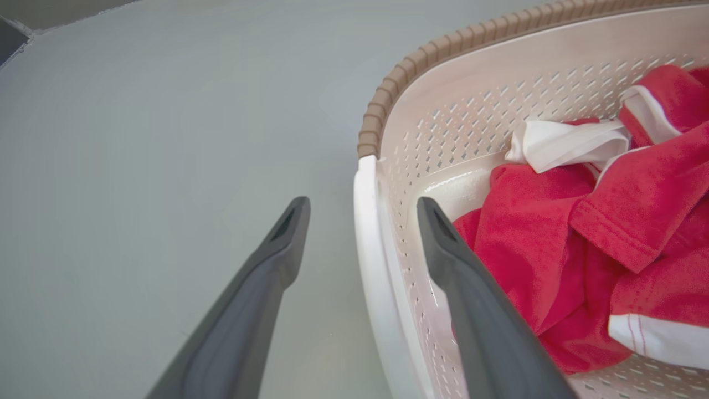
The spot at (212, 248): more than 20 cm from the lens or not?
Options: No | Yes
Yes
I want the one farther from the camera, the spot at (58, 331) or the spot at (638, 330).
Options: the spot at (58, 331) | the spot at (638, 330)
the spot at (58, 331)
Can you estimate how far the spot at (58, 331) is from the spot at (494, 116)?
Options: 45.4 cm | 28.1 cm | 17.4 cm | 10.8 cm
45.4 cm
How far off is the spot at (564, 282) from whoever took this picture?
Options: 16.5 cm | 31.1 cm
16.5 cm
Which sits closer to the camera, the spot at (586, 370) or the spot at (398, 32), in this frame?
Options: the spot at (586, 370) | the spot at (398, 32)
the spot at (586, 370)
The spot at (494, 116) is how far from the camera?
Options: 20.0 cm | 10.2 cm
20.0 cm
